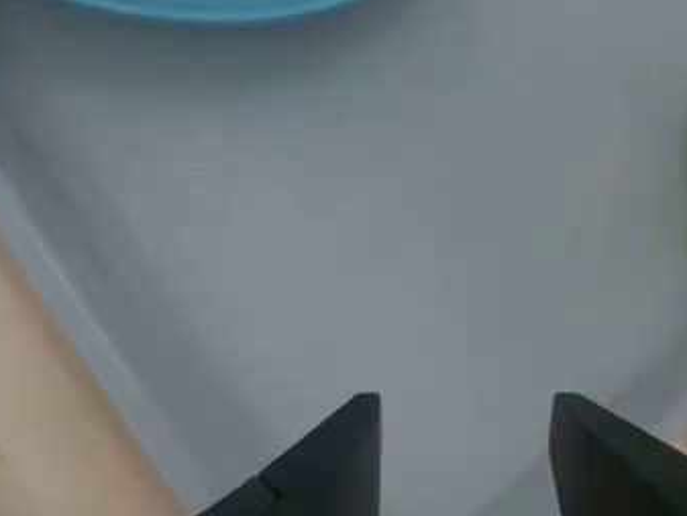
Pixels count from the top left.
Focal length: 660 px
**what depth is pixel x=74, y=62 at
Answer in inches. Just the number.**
8.7

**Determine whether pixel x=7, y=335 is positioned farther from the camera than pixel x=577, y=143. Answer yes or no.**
no

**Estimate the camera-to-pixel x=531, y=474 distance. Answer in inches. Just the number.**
9.0

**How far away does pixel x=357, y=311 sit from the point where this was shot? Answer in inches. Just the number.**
9.0

